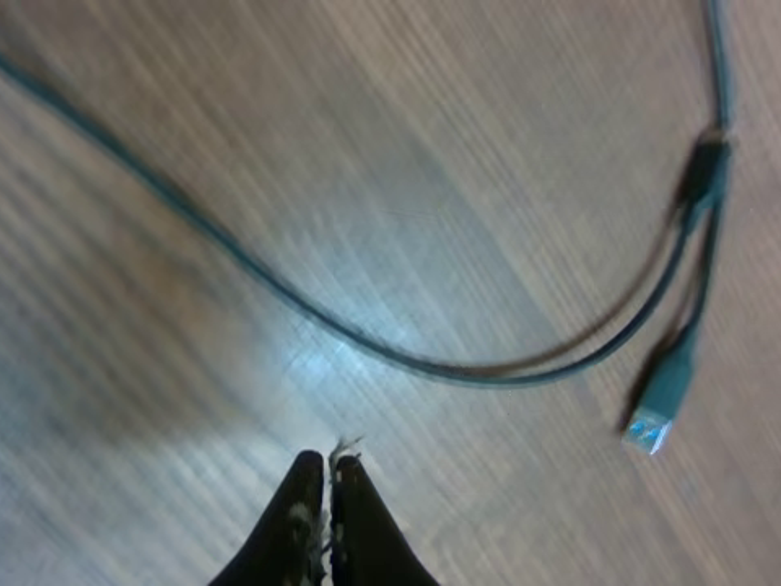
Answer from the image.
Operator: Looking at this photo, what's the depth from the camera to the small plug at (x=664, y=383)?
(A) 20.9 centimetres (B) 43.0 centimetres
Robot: A
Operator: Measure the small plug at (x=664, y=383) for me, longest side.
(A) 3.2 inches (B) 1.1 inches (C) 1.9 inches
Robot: C
